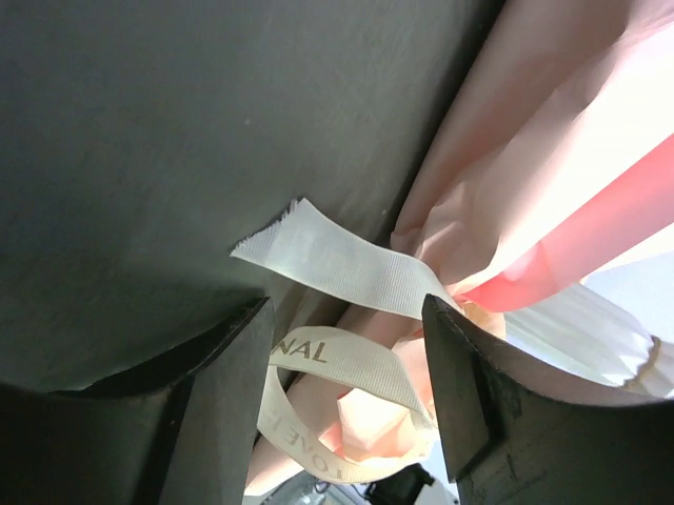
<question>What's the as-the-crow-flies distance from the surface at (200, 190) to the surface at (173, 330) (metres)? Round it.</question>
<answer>Around 0.04 m.</answer>
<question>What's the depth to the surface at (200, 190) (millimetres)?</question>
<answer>90 mm, roughly.</answer>
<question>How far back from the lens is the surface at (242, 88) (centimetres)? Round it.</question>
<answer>8 cm, roughly.</answer>
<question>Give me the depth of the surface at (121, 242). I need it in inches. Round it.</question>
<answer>The depth is 3 in.</answer>
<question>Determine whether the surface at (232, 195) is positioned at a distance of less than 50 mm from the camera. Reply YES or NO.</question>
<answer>NO.</answer>
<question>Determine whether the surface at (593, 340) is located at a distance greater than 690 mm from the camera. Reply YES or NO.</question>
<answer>NO.</answer>
